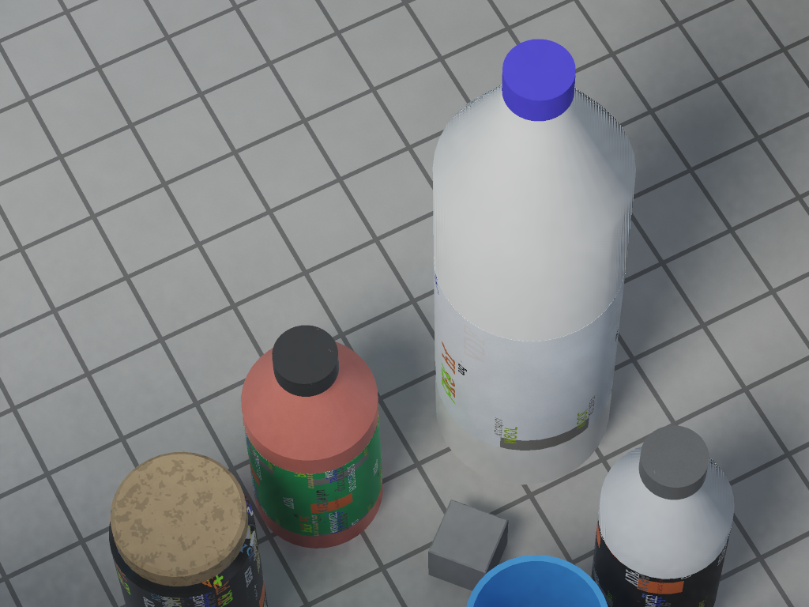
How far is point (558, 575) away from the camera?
1278 millimetres

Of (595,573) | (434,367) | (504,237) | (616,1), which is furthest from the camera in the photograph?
(616,1)

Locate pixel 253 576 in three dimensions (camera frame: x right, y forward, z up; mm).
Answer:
(-69, 1287, -125)

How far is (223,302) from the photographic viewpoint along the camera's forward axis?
145.6 cm

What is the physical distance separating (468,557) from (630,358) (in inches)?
5.94

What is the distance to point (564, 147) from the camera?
117.3 centimetres

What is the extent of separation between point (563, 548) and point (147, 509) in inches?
9.34

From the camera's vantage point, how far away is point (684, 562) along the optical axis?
1.260 m

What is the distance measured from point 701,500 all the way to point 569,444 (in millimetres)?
140

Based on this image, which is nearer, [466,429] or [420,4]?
[466,429]

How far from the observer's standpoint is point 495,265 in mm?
1213

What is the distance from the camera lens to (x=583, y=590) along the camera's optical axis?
1.273 m

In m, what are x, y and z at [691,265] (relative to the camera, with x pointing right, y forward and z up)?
(0.149, 1.462, 0.020)

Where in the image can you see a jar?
(185, 536)

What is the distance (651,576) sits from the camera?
1275 millimetres

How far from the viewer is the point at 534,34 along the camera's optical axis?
5.023ft

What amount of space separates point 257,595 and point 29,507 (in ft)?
0.507

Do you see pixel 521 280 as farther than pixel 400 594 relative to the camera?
No
